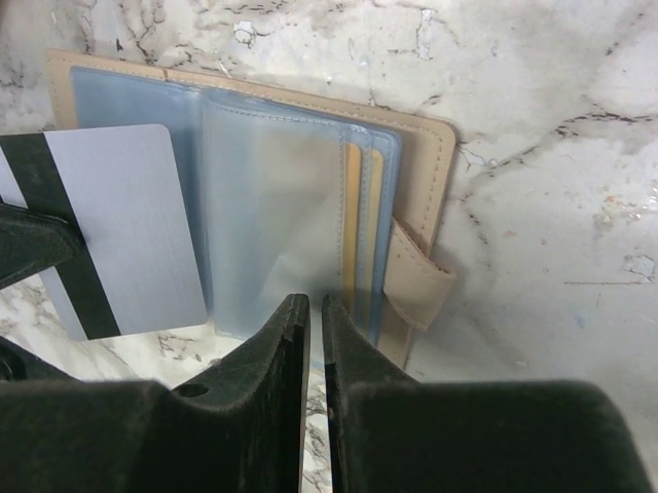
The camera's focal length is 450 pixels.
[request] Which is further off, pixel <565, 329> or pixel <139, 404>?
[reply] pixel <565, 329>
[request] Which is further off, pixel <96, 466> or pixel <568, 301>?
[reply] pixel <568, 301>
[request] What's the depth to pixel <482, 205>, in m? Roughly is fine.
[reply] 0.12
